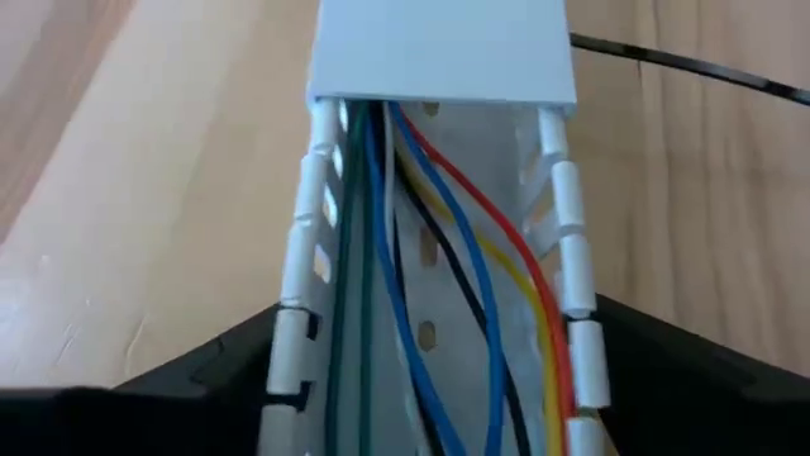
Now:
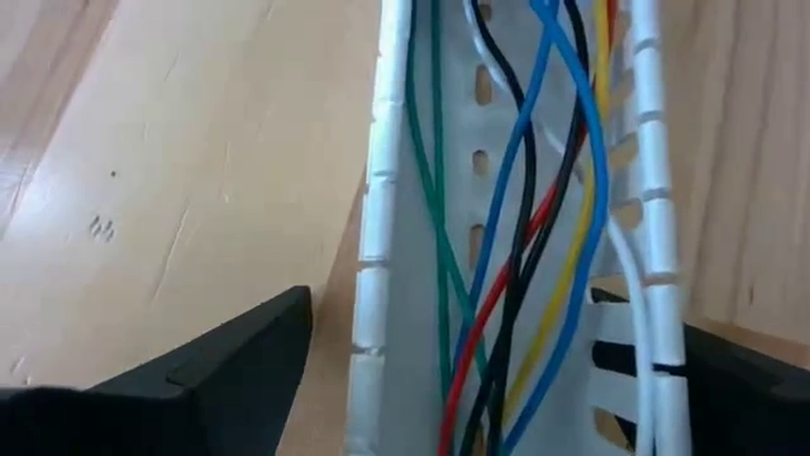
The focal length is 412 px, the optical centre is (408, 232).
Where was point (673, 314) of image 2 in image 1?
moved
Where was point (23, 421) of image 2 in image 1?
on the gripper
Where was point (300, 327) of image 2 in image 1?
on the gripper
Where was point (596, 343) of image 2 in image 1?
on the gripper
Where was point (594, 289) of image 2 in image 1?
on the gripper
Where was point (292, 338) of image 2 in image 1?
on the gripper
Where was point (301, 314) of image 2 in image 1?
on the gripper
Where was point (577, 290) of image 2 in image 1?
on the gripper
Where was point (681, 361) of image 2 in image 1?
on the gripper
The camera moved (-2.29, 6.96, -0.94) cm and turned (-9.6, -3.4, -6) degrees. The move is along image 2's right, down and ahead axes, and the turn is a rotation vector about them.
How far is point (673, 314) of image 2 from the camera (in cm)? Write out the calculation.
Same point in image 1: it moved, so can't triangulate
Depth ≈ 7.4 cm
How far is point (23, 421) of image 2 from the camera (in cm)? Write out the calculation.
Same point in image 1: it moves with the camera, so can't triangulate
Depth ≈ 3.5 cm
